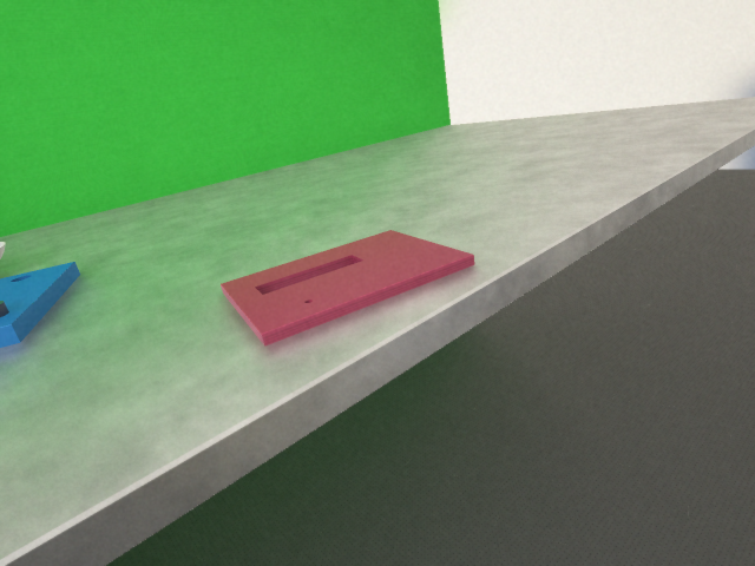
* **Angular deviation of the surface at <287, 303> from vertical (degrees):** 90
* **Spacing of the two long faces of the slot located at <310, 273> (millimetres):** 24
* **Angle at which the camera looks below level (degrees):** 22
